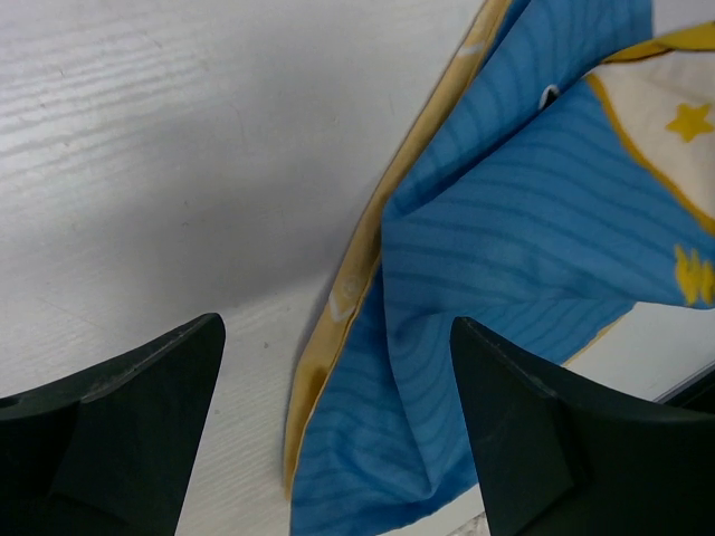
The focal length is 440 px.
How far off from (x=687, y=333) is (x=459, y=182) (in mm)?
275

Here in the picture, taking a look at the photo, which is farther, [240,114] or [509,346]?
[240,114]

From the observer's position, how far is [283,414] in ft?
0.72

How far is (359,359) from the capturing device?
0.698 ft

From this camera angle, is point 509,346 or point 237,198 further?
point 237,198

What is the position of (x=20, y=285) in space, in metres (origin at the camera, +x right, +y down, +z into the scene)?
(-0.123, 0.004, 0.160)

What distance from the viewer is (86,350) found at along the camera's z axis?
0.576 feet

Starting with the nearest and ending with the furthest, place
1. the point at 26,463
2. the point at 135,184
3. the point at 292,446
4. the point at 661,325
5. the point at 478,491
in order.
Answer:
the point at 26,463, the point at 135,184, the point at 292,446, the point at 478,491, the point at 661,325

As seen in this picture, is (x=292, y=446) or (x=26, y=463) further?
(x=292, y=446)

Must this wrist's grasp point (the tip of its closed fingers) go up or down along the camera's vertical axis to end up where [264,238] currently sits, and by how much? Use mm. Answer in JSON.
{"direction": "up", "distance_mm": 33}

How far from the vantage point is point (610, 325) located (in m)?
0.29

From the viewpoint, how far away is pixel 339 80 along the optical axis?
18.1cm

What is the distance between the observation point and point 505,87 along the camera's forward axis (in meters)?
0.20

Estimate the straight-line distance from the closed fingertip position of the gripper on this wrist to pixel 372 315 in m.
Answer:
0.06

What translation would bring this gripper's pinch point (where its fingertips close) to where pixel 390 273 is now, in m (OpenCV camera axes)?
(0.021, -0.018, 0.036)

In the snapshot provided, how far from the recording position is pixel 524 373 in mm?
92

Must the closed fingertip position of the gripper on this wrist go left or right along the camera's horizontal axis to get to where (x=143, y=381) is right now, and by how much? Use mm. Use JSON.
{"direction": "left", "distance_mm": 40}

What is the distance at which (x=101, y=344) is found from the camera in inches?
6.97

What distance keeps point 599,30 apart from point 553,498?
22.7cm

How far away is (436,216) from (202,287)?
4.07 inches

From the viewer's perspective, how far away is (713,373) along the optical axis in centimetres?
36.1

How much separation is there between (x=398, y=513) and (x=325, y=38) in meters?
0.23

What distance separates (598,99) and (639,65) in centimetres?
2.7

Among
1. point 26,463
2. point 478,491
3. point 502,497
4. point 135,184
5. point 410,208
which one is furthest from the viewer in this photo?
point 478,491

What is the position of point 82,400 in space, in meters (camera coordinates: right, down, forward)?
(-0.048, 0.022, 0.077)

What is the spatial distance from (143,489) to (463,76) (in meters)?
0.20

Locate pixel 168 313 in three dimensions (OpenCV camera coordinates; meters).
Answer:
(-0.078, 0.016, 0.184)
